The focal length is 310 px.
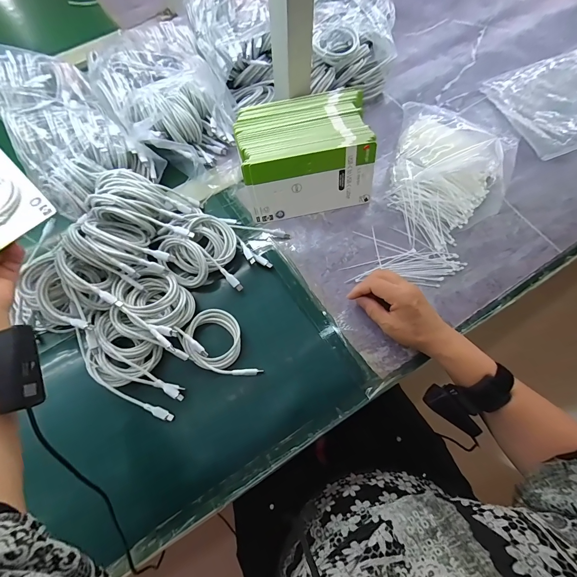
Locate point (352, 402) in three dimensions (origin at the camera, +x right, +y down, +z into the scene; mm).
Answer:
(84, 150, 406)

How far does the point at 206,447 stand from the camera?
39.9 cm

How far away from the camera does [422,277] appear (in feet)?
1.485

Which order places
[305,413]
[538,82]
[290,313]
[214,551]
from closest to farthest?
[305,413] < [290,313] < [538,82] < [214,551]

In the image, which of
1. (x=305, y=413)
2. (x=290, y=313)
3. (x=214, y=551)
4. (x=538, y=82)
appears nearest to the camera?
(x=305, y=413)

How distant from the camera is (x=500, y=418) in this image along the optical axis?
36.3 cm

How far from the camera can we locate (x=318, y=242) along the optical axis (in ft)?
1.592

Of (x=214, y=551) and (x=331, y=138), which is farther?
(x=214, y=551)

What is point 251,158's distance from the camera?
0.430m

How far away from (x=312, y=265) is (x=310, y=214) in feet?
0.302

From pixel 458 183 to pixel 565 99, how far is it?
1.002ft

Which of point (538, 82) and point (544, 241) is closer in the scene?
point (544, 241)

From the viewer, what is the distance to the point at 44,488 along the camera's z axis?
378mm

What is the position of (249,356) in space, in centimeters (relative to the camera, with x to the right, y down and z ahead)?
(-5.4, 9.5, 43.1)

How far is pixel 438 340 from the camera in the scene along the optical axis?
1.246ft

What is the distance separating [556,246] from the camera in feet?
1.510

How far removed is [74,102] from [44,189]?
0.167m

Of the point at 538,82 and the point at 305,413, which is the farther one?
the point at 538,82

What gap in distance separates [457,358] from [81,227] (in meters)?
0.511

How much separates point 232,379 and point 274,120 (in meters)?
0.377

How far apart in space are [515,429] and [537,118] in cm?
52.6

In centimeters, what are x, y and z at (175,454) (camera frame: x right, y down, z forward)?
(-14.4, 21.1, 39.5)

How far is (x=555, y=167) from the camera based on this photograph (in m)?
0.513
